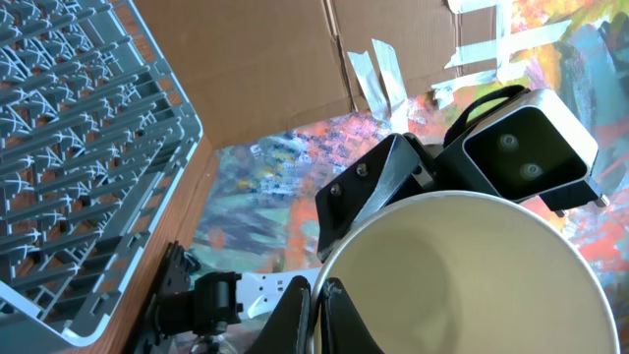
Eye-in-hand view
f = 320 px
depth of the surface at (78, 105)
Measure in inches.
About 18.9 inches.
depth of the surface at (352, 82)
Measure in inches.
About 34.5 inches.
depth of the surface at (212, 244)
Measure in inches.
About 47.8 inches.
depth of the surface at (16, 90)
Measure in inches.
About 13.4 inches.
